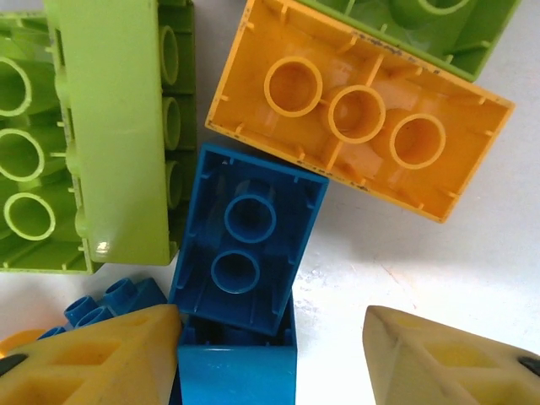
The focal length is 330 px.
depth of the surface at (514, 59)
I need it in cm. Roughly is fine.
Approx. 9cm
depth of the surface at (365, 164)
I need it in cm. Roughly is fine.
Approx. 9cm
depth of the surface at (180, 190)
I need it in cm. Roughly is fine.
Approx. 10cm
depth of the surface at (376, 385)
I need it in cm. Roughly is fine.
Approx. 9cm
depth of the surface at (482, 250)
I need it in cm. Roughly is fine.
Approx. 11cm
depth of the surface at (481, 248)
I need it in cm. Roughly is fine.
Approx. 11cm
